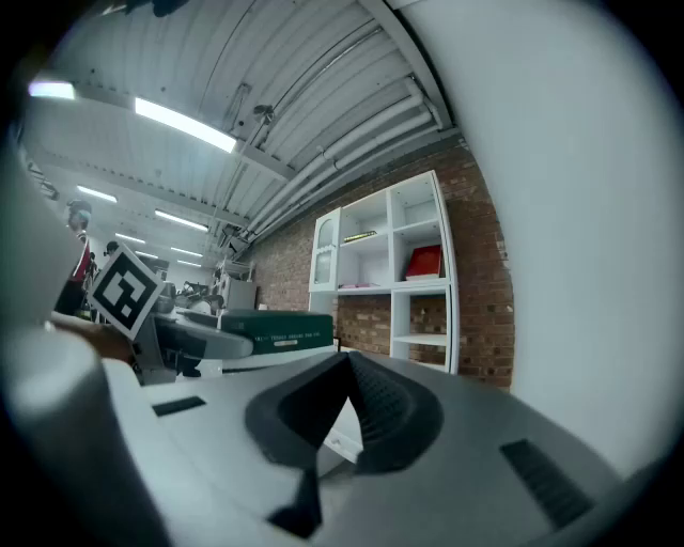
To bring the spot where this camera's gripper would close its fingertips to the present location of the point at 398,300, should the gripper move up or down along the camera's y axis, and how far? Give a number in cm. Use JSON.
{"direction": "down", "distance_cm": 9.9}

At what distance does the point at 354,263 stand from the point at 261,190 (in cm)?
227.9

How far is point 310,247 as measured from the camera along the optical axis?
196.1cm

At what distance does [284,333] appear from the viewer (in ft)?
0.651

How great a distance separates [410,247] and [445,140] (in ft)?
3.529

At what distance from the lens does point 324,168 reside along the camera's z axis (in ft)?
5.769

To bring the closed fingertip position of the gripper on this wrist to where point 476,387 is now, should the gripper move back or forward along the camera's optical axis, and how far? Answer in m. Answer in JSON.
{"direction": "back", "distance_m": 0.057}

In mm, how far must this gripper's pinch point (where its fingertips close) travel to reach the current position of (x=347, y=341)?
1319

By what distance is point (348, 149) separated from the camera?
150.5 cm

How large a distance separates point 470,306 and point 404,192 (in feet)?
2.656

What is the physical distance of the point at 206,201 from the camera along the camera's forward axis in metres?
2.560

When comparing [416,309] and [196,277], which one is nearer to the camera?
[416,309]

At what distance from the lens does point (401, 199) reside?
1.021m

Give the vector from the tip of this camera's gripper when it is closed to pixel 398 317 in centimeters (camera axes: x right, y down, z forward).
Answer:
(28.4, 18.7, 70.1)

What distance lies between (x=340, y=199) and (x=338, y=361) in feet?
6.304

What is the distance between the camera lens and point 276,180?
2.159 m

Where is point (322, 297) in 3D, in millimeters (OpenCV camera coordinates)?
(-193, 215, 1338)

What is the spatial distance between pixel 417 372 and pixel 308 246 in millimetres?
2026

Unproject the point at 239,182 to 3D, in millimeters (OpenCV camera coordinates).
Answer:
(-1704, -1459, 2147)

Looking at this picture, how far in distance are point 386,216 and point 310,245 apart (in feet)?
3.523

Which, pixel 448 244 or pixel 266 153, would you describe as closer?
pixel 448 244

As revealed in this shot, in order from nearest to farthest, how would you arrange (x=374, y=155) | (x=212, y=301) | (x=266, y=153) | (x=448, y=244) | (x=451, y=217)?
1. (x=448, y=244)
2. (x=451, y=217)
3. (x=374, y=155)
4. (x=266, y=153)
5. (x=212, y=301)

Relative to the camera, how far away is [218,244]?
145.64 inches

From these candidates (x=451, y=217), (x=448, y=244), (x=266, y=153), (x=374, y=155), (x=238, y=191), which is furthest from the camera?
(x=238, y=191)

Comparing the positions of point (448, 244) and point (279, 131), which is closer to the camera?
point (448, 244)

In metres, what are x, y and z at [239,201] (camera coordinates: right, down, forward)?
(-2.007, -1.350, 2.620)

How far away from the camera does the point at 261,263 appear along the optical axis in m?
3.076
